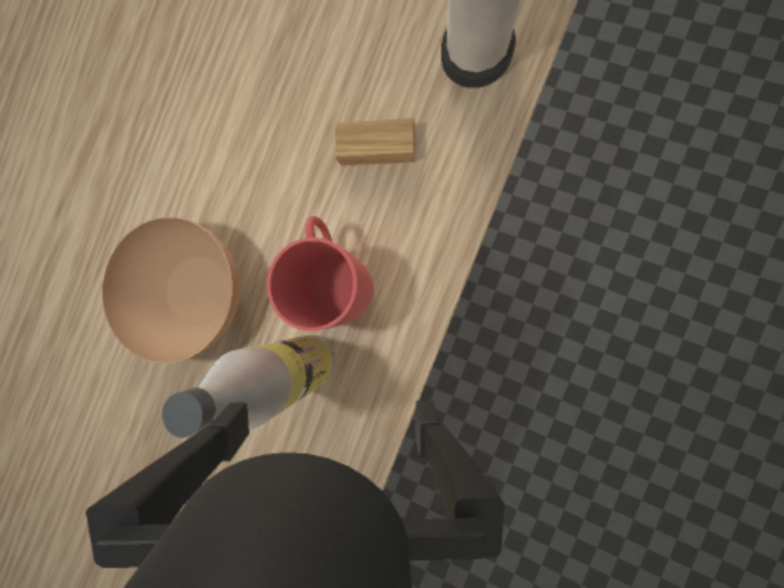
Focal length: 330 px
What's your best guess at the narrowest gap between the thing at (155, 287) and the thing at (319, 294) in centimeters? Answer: 6.7
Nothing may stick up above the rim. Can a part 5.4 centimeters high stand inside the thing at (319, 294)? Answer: yes
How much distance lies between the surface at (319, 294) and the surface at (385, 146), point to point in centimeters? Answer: 20.6
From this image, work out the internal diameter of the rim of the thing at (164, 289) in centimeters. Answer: 17.8
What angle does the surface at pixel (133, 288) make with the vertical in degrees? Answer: 39
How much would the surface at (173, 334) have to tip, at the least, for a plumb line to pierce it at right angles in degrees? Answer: 39
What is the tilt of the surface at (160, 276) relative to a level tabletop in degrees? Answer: 34
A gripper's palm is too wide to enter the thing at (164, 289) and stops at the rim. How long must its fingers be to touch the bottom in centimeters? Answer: 5.5
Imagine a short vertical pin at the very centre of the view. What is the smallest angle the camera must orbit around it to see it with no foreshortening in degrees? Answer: 81
